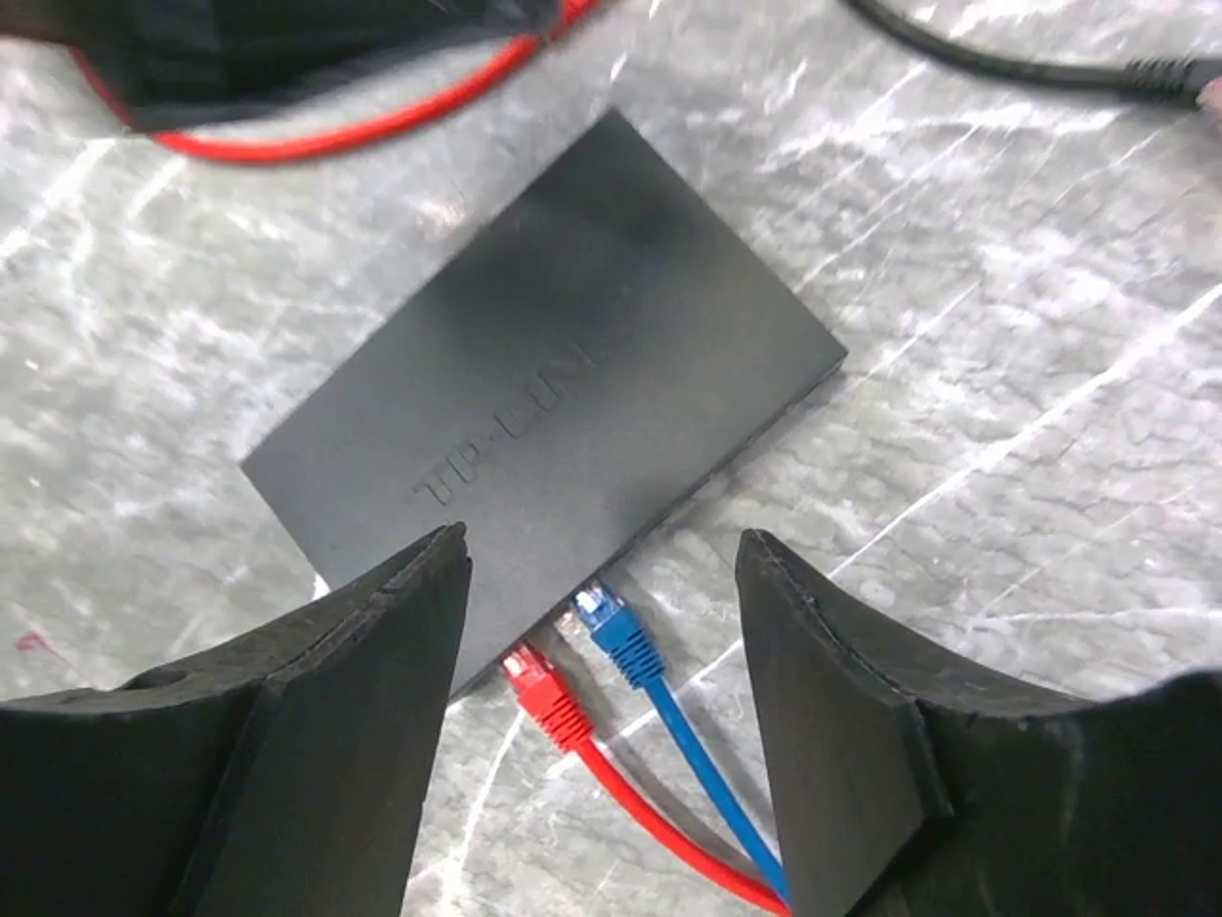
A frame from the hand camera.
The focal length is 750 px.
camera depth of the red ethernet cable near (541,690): 22.1 cm.
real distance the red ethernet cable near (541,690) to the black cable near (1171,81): 24.8 cm.
